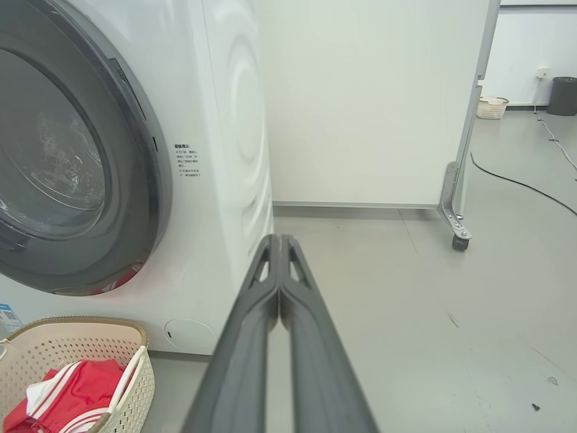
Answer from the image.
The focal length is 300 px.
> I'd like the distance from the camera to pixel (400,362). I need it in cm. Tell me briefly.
58.2 cm or so.
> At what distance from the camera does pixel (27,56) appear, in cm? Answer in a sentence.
That's 31.2 cm.
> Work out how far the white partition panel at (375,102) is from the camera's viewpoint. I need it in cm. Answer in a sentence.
It's 89.9 cm away.
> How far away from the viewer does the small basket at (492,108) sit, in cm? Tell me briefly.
Roughly 249.7 cm from the viewpoint.
